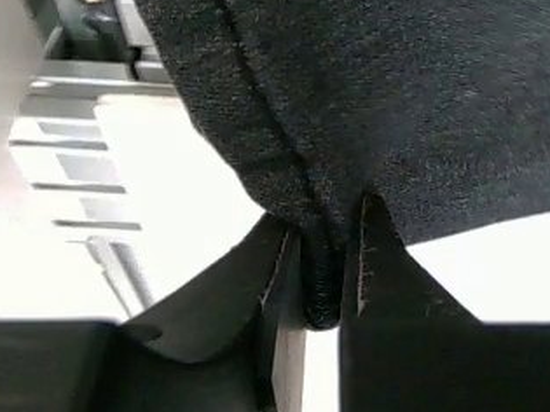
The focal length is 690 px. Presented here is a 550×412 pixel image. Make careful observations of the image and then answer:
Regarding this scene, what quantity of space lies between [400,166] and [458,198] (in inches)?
0.81

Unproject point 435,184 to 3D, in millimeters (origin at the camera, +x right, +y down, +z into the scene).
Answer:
(37, -5, 155)

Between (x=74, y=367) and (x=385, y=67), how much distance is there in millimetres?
105

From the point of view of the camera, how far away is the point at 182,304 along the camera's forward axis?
3.51 inches

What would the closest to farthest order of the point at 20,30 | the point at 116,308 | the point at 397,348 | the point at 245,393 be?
the point at 397,348
the point at 245,393
the point at 20,30
the point at 116,308

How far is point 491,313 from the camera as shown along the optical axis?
31.8 centimetres

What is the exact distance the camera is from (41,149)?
0.266 metres

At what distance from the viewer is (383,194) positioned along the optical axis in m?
0.151

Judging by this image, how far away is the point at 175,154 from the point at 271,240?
0.488 feet

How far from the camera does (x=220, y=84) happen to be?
123 mm

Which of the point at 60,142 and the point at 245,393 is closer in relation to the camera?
the point at 245,393

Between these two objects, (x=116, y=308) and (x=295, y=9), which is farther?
(x=116, y=308)

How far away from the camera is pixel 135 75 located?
0.815 ft

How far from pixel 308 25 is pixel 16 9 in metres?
0.147

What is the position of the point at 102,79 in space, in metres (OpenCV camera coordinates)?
(-0.061, -0.046, 0.251)

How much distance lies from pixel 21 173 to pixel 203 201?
67 mm

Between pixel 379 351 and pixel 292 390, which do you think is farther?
pixel 292 390

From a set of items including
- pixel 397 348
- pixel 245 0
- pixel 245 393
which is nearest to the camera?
pixel 397 348

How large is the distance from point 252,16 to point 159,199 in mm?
175

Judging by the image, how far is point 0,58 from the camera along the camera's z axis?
9.20 inches

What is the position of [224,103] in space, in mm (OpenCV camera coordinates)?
(-9, -19, 125)

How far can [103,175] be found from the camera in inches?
10.93

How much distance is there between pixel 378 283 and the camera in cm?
9.3
